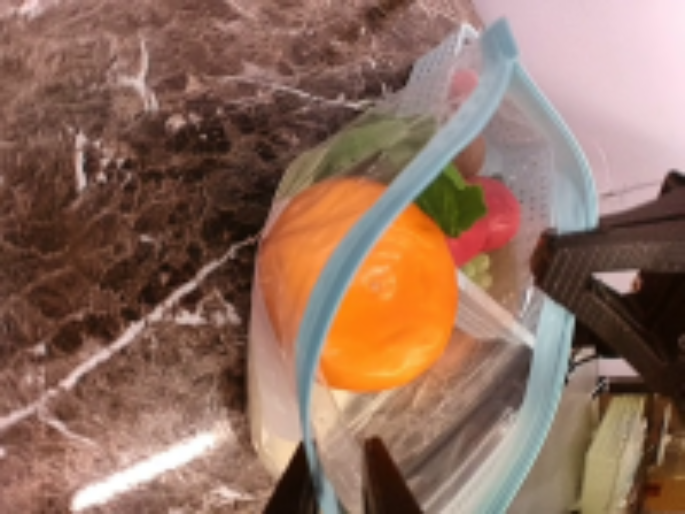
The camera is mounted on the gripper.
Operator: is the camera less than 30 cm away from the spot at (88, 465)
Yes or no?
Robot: yes
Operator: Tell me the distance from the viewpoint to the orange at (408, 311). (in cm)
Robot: around 12.1 cm
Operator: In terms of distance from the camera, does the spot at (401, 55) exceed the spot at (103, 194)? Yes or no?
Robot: yes
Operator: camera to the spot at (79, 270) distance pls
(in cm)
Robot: around 17.8 cm
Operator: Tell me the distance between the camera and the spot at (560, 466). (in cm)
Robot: around 50.1 cm
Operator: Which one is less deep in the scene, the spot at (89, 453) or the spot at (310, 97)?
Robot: the spot at (89, 453)
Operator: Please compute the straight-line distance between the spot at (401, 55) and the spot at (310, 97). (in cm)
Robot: around 16.6 cm
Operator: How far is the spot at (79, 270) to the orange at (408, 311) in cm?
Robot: around 18.1 cm
